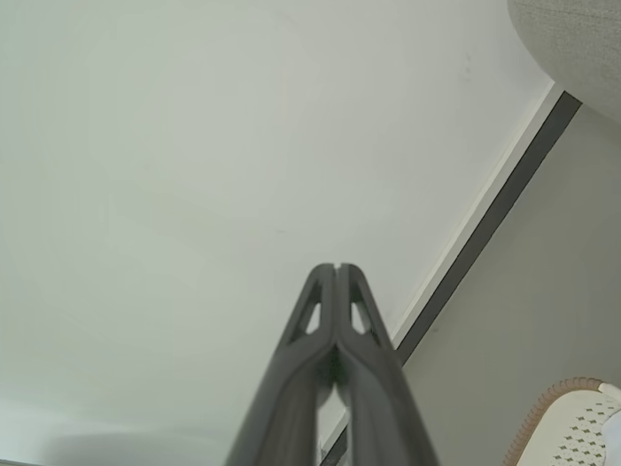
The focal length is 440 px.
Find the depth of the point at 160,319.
33.9 inches
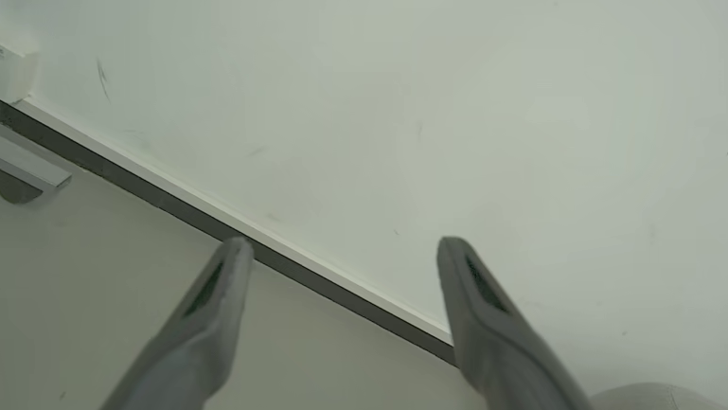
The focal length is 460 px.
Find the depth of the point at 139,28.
26.2 inches
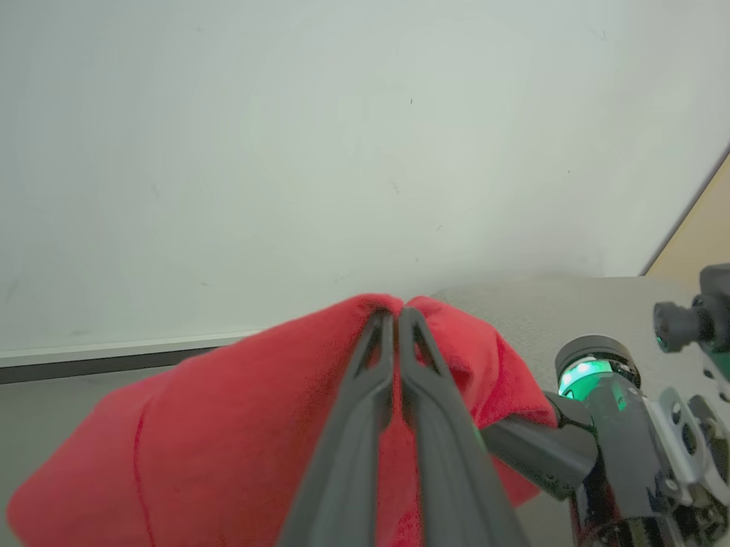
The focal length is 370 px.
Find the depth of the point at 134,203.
23.3 inches
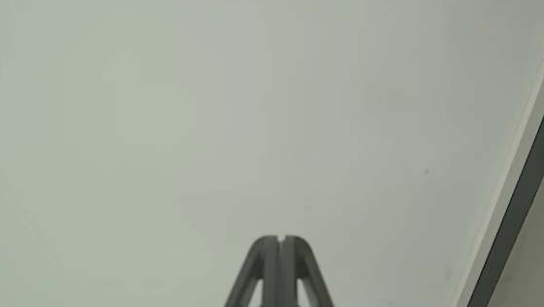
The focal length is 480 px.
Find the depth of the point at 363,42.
26.0 inches
